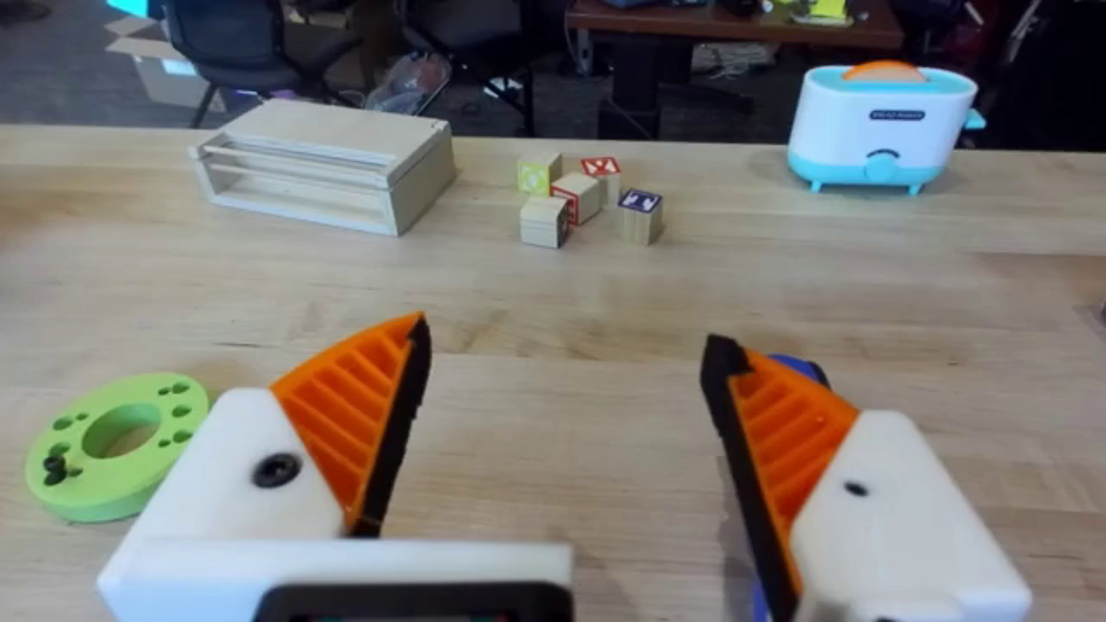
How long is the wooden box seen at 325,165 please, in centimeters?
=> 20.9 centimeters
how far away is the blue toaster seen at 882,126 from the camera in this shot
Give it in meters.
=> 0.509 meters
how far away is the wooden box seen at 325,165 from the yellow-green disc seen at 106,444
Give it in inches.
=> 10.5 inches
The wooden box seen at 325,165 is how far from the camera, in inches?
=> 20.6 inches
